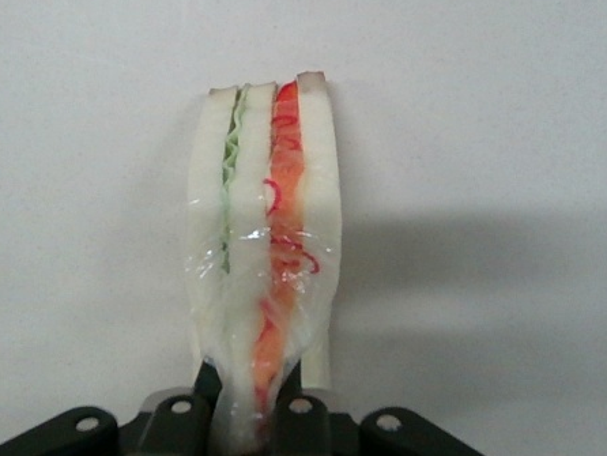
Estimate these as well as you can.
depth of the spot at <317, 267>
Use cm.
14.4 cm

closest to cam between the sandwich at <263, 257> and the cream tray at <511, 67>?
the sandwich

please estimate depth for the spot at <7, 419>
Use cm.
23.6 cm

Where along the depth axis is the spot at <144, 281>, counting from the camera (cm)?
22.7 cm

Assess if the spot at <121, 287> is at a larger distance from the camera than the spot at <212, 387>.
yes

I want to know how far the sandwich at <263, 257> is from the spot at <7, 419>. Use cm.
17.0 cm

